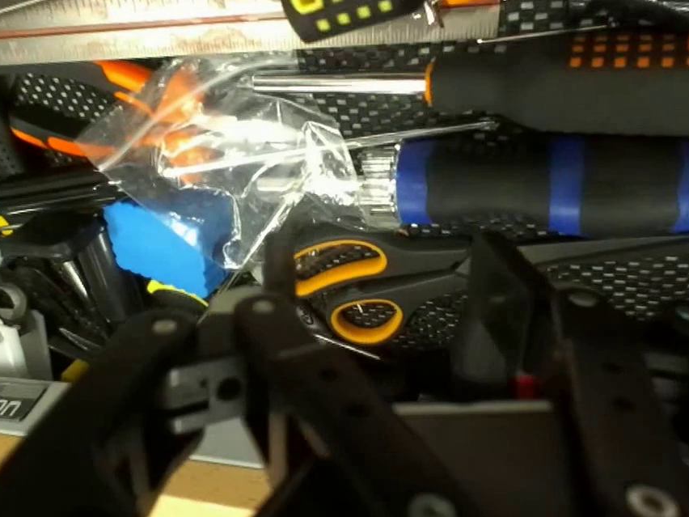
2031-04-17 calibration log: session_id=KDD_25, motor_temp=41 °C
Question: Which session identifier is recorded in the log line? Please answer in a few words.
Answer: KDD_25

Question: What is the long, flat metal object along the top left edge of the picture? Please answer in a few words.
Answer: A metal ruler

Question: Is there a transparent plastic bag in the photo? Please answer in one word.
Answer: Yes

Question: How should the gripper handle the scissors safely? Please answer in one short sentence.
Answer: Grasp the scissors by their handles and keep the blades closed and pointed away from people.

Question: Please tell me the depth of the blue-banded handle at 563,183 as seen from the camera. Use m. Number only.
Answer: 0.243

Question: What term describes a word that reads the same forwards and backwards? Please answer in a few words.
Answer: A palindrome

